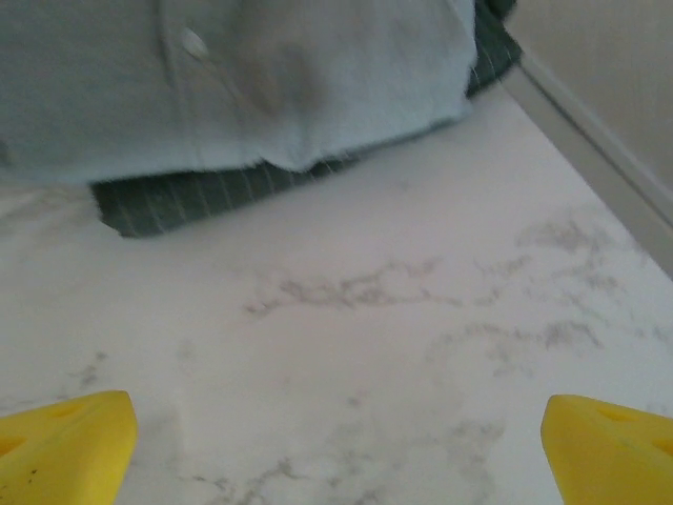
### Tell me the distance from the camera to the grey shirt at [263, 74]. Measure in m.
0.183

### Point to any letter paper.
not in view

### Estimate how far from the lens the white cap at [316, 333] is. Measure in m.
not in this picture

